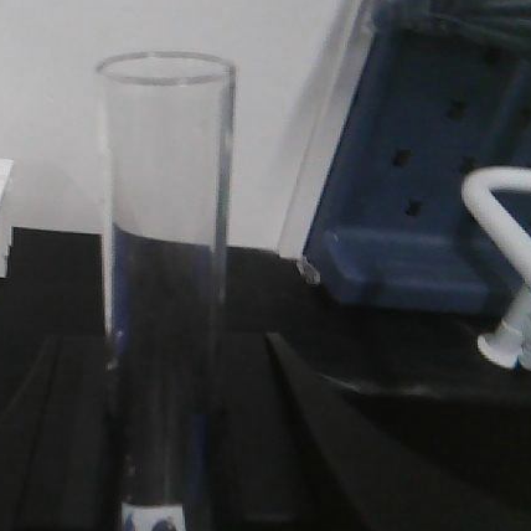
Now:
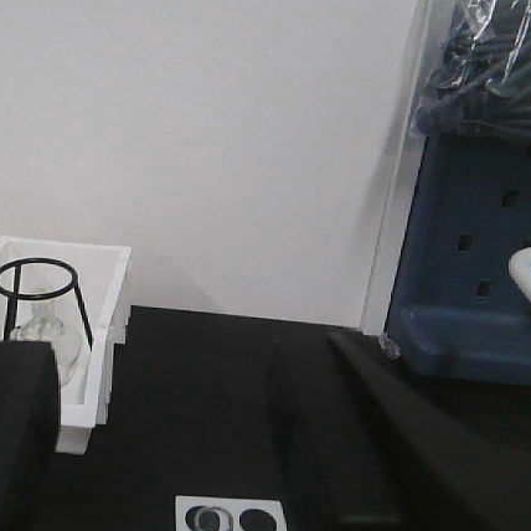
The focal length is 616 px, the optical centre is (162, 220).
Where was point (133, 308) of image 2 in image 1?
[16, 231]
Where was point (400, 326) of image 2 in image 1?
[322, 250]
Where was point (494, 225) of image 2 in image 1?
[435, 139]
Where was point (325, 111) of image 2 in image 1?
out of view
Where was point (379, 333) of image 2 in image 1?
[297, 255]
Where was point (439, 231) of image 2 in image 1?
[376, 145]
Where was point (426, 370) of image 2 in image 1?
[350, 301]
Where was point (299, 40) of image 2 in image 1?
out of view
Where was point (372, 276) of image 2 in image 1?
[296, 193]
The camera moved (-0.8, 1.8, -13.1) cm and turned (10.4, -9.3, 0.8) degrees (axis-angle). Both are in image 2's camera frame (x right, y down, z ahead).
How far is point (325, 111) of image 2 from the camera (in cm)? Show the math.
In image 1: out of view, so can't triangulate
Estimated depth ≈ 68.5 cm
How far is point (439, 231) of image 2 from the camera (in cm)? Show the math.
In image 1: (376, 145)
Lens distortion: small
Corrected for the turn = (376, 145) rotated by (-10.4, 9.3, -0.8) degrees = (494, 252)
Parallax in x = 494 − 439 = 55 px
Pixels from centre = 494 − 162 = 332 px
Depth = (focal length × move right − pixels from centre × move ahead) / parallax = (616 × (-0.8) − 332 × (-13.1)) / 55 = (-492.8 − (-4349.2)) / 55 = 3856.4 / 55 = 70.1 cm
